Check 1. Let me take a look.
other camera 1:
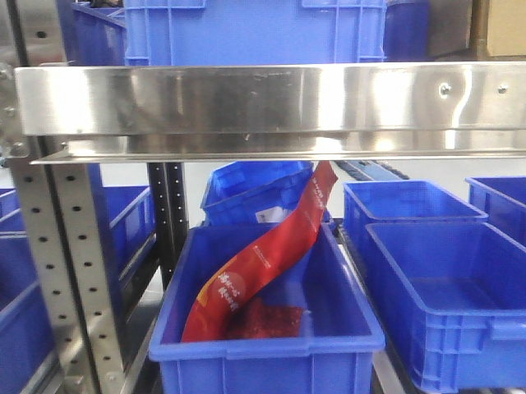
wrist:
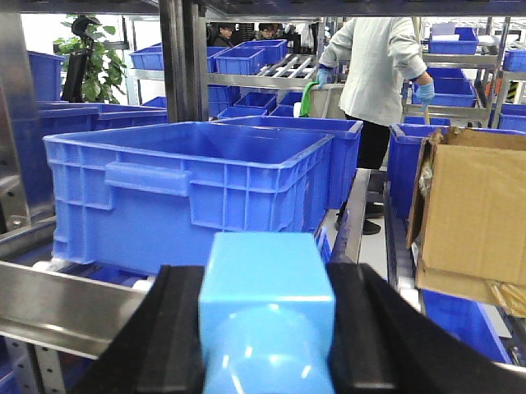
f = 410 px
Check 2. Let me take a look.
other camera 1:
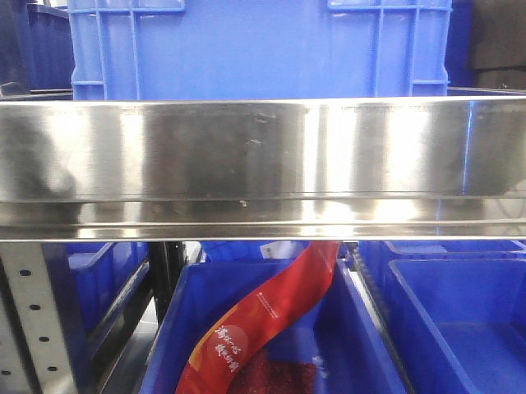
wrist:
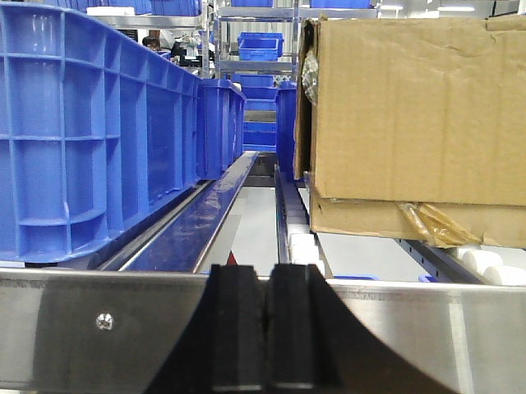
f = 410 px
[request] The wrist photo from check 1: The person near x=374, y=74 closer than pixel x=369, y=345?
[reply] No
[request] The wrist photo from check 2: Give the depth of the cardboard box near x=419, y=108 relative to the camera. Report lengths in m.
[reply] 0.350 metres
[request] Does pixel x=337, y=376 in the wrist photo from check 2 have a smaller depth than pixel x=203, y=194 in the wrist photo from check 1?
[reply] Yes
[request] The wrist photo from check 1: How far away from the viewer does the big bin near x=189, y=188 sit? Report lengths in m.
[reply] 0.460 metres
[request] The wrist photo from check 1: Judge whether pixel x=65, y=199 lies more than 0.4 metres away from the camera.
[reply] Yes
